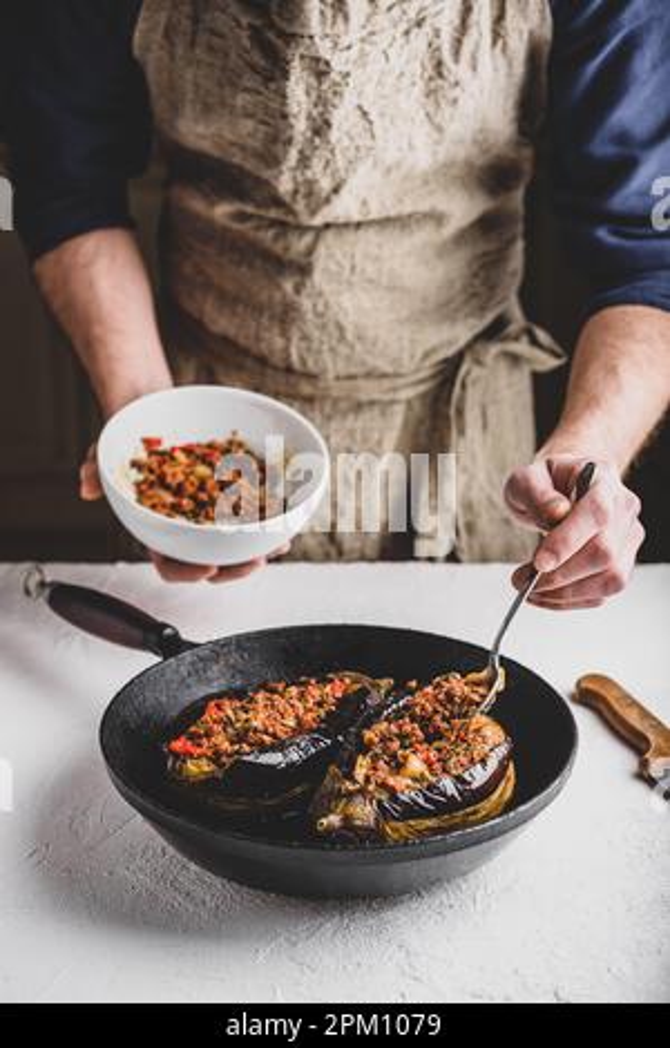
the white ceramic bowl range from camera = 143.4 cm
the metal spoon depth value = 118.4 cm
distance from camera to the stuffed eggplant half at (269, 740) = 111.2 cm
object width the white ceramic bowl = 16.2 cm
